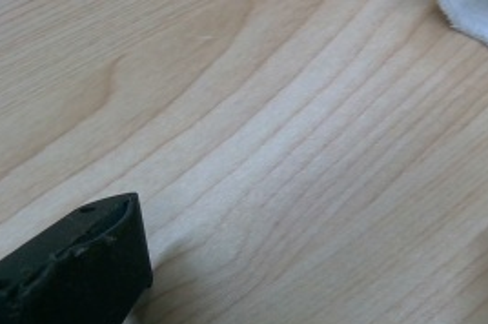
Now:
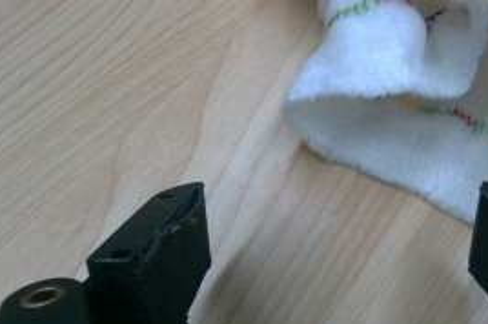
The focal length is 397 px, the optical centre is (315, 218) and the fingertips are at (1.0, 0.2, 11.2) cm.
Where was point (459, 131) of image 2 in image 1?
out of view
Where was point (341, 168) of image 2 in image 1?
[464, 36]
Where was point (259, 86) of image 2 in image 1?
out of view
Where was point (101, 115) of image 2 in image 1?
out of view
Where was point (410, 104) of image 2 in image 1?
out of view
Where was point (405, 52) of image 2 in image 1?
out of view
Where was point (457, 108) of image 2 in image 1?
out of view
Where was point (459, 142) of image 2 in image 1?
out of view
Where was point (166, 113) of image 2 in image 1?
out of view
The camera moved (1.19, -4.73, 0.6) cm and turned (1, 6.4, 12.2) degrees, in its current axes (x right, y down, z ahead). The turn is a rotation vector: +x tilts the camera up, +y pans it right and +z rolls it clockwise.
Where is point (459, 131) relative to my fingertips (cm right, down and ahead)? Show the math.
Match in image 1: out of view, so can't triangulate
Depth ≈ 12.9 cm
Right of the camera = (x - centre x) · depth / focal length = (459 - 315) · 12.9 / 397 = 4.7 cm
Down from the camera = (y - centre y) · depth / focal length = (131 - 218) · 12.9 / 397 = -2.8 cm
From the fingertips = (right, down, depth) - fingertips = (4.7, -2.8, 12.9) - (1.0, 0.2, 11.2) = (3.7, -3.0, 1.7) cm
If I closed now, would that point be between the fingertips? no
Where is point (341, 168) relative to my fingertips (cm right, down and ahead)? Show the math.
Match in image 1: (464, 36)
Lens distortion: small
Without the rotation = (464, 36) rotated by (-1, -6.4, -12.2) degrees = (376, 28)
Shift in y = 28 - 168 = -140 px
Pixels from centre = 28 - 218 = -190 px
Depth = (focal length · move down - pixels from centre · move ahead) / shift = (397 · (-4.73) - (-190) · 0.6) / (-140) = (-1877.81 - (-114)) / (-140) = -1763.81 / (-140) = 12.6 cm
Right of the camera = (x - centre x) · depth / focal length = (341 - 315) · 12.6 / 397 = 0.8 cm
Down from the camera = (y - centre y) · depth / focal length = (168 - 218) · 12.6 / 397 = -1.6 cm
From the fingertips = (right, down, depth) - fingertips = (0.8, -1.6, 12.6) - (1.0, 0.2, 11.2) = (-0.2, -1.8, 1.4) cm
If I closed now, would that point be between the fingertips? no
